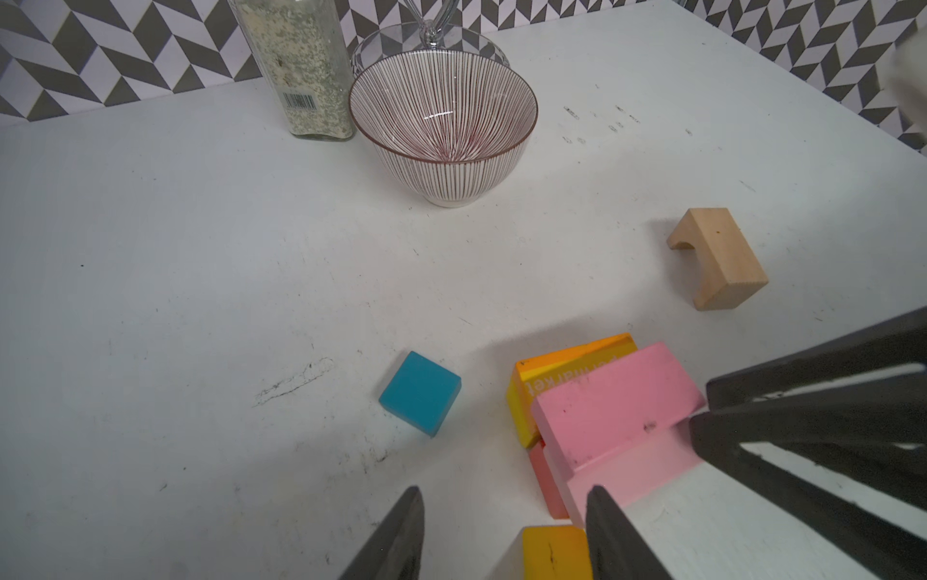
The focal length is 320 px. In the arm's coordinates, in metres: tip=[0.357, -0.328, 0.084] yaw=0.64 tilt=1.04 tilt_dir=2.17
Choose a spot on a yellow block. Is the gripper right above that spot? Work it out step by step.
Yellow block: pixel (552, 552)
Where the gripper would land: (488, 519)
Error right in the picture ≈ 0.026 m
Error up in the picture ≈ -0.012 m
Picture right, in the arm's axes = (cos(yaw), sin(yaw)) = (cos(0.64), sin(0.64)) = (0.802, 0.597)
Picture up, in the arm's axes = (-sin(yaw), cos(yaw)) = (-0.597, 0.802)
Move = error right * picture right + error up * picture up = 0.026 * (0.802, 0.597) + (-0.012) * (-0.597, 0.802) = (0.028, 0.006) m
Target = tip + move = (0.357, -0.328) + (0.028, 0.006) = (0.385, -0.322) m
Length of the move = sqrt(0.028^2 + 0.006^2) = 0.029 m
Lined up (within 0.02 m)? 0.029 >= 0.02, so no
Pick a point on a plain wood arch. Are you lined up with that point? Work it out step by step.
Plain wood arch: pixel (717, 259)
Where the gripper would land: (488, 519)
Error right in the picture ≈ 0.138 m
Error up in the picture ≈ 0.129 m
Picture right, in the arm's axes = (cos(yaw), sin(yaw)) = (cos(0.64), sin(0.64)) = (0.802, 0.597)
Picture up, in the arm's axes = (-sin(yaw), cos(yaw)) = (-0.597, 0.802)
Move = error right * picture right + error up * picture up = 0.138 * (0.802, 0.597) + 0.129 * (-0.597, 0.802) = (0.034, 0.186) m
Target = tip + move = (0.357, -0.328) + (0.034, 0.186) = (0.391, -0.142) m
Length of the move = sqrt(0.034^2 + 0.186^2) = 0.189 m
Lined up (within 0.02 m)? 0.189 >= 0.02, so no
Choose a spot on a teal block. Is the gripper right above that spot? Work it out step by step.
Teal block: pixel (420, 393)
Where the gripper would land: (488, 519)
Error right in the picture ≈ -0.034 m
Error up in the picture ≈ 0.049 m
Picture right, in the arm's axes = (cos(yaw), sin(yaw)) = (cos(0.64), sin(0.64)) = (0.802, 0.597)
Picture up, in the arm's axes = (-sin(yaw), cos(yaw)) = (-0.597, 0.802)
Move = error right * picture right + error up * picture up = -0.034 * (0.802, 0.597) + 0.049 * (-0.597, 0.802) = (-0.057, 0.019) m
Target = tip + move = (0.357, -0.328) + (-0.057, 0.019) = (0.300, -0.309) m
Length of the move = sqrt((-0.057)^2 + 0.019^2) = 0.060 m
Lined up (within 0.02 m)? 0.060 >= 0.02, so no
